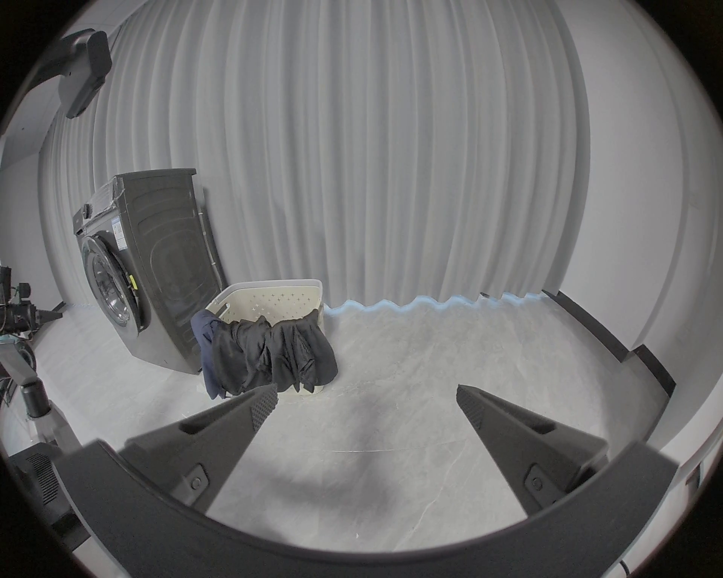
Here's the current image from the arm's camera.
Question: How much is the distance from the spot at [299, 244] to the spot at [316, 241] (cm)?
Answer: 8.6 cm

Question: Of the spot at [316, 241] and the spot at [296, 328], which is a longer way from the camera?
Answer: the spot at [316, 241]

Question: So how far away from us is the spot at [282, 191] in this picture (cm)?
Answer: 83.5 cm

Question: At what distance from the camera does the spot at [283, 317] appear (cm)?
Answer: 75.9 cm

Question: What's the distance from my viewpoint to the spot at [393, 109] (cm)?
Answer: 65.3 cm

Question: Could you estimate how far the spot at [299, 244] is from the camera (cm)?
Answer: 94.6 cm

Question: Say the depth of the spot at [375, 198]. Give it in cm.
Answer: 85.1 cm

